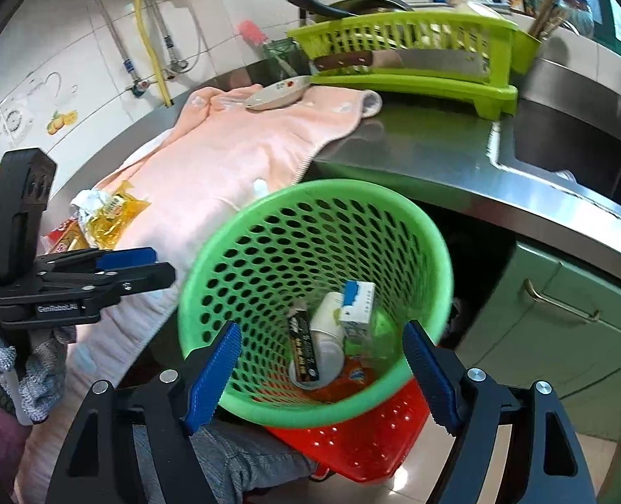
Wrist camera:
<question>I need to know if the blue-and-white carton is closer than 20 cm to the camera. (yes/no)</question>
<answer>No.</answer>
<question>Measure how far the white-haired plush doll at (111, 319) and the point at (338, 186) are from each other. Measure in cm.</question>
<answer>I can't tell, because I don't see any white-haired plush doll.</answer>
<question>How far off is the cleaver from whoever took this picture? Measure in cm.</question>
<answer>30.7 cm.</answer>
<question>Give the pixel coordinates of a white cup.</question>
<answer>(327, 328)</answer>
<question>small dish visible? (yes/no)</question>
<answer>Yes.</answer>
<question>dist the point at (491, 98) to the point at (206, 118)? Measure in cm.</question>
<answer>72.6 cm.</answer>
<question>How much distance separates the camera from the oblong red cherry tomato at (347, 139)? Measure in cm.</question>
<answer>I can't find the oblong red cherry tomato in this picture.</answer>
